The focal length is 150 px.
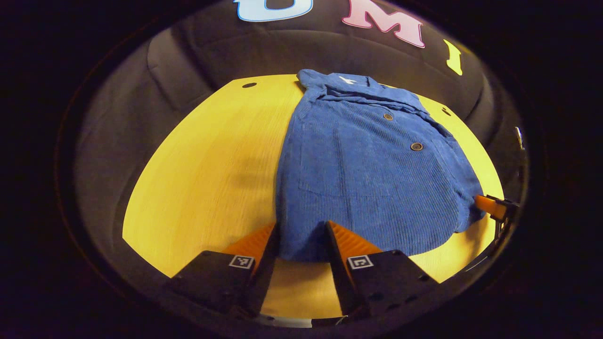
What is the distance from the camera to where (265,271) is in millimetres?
78

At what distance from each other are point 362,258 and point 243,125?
280 mm

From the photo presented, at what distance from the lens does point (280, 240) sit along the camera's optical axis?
0.129m

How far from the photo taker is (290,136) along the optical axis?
8.53 inches

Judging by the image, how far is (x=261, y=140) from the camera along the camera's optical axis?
225 mm

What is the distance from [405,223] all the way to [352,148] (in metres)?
0.134

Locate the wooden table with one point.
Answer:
(207, 174)

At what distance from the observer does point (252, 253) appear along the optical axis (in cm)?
8.2

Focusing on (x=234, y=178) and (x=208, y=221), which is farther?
(x=234, y=178)

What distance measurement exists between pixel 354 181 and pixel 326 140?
0.273ft

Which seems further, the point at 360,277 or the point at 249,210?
the point at 249,210

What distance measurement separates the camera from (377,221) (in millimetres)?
139

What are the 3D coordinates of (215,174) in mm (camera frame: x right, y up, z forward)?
(-120, -2, 190)

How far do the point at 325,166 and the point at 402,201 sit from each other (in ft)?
0.360

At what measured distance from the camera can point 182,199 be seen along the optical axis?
0.545 feet

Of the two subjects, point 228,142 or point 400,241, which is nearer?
point 400,241

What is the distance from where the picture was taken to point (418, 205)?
14.2 cm

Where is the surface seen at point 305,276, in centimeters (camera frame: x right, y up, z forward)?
(0.4, -11.4, 11.5)
